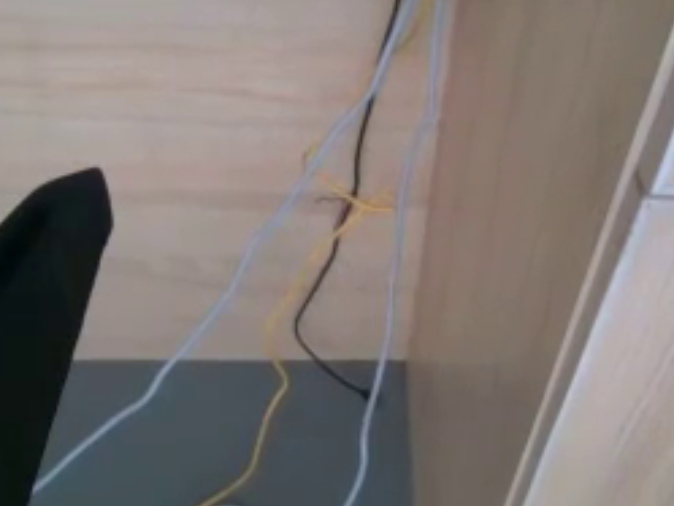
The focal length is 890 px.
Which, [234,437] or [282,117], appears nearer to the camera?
[282,117]

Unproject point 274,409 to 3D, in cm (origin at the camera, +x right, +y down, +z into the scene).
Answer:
(-7.7, 19.8, 112.9)

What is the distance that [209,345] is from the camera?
3.812ft

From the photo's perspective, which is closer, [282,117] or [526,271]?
[526,271]

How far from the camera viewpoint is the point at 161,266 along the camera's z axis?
1.05 meters

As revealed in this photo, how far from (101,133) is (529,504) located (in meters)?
0.58

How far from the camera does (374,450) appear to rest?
3.600ft

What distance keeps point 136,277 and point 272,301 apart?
0.528 feet

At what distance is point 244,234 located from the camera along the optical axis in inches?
39.70

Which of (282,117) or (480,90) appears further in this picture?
(282,117)

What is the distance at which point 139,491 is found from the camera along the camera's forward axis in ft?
3.52

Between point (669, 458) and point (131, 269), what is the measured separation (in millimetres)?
714

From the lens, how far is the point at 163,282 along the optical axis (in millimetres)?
1077

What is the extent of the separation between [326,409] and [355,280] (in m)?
0.18

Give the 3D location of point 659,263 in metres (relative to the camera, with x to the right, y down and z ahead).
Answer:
(0.143, 0.006, 0.393)

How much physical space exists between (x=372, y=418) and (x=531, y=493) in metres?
0.61

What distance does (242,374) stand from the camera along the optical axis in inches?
45.37

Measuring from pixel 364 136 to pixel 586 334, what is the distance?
49.7 centimetres

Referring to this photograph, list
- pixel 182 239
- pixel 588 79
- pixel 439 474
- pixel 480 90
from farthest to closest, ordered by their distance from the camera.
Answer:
pixel 182 239 > pixel 439 474 > pixel 480 90 > pixel 588 79

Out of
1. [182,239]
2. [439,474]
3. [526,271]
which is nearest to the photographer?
[526,271]

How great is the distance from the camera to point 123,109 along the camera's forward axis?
880mm

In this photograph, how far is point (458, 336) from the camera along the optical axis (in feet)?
2.44

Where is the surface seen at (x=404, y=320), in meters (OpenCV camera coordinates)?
(0.082, 0.086, 1.099)
